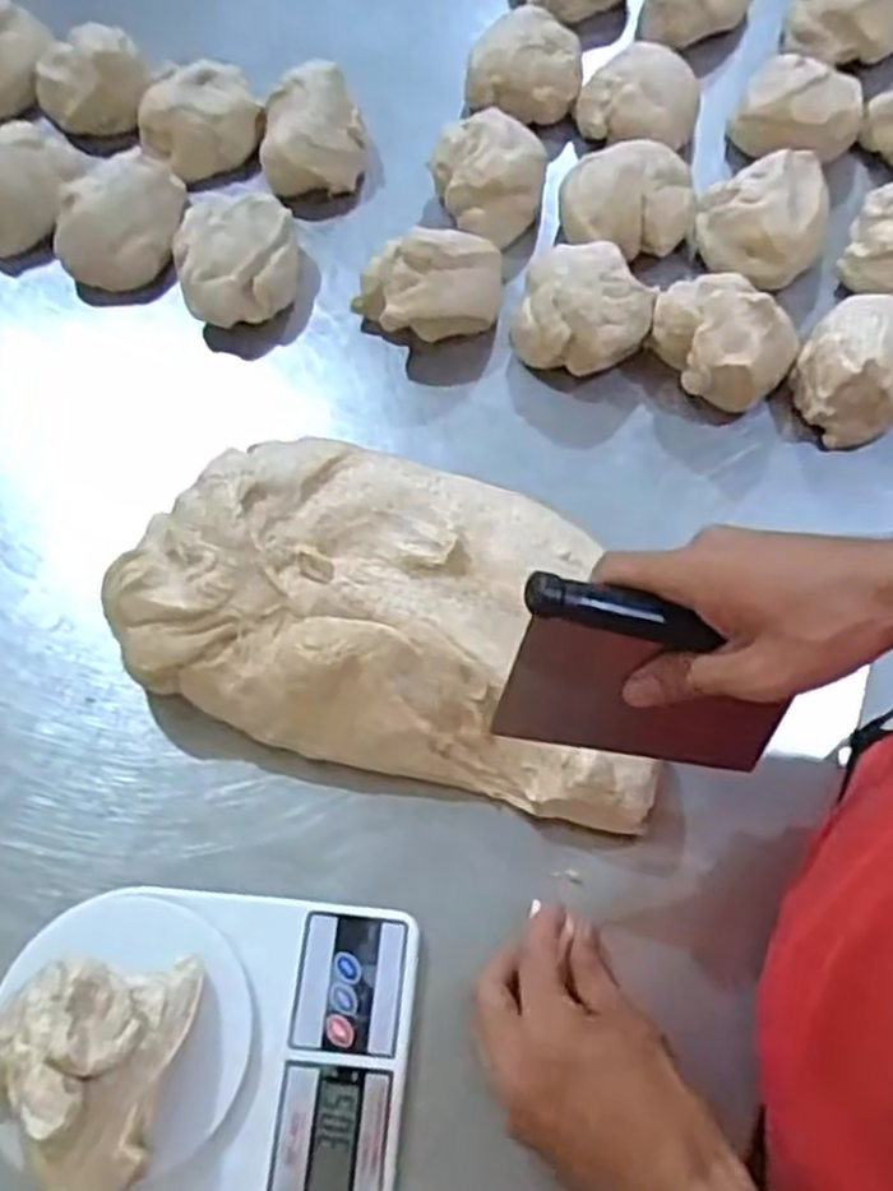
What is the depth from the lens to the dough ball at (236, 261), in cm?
72.1
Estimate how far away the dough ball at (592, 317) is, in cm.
68.9
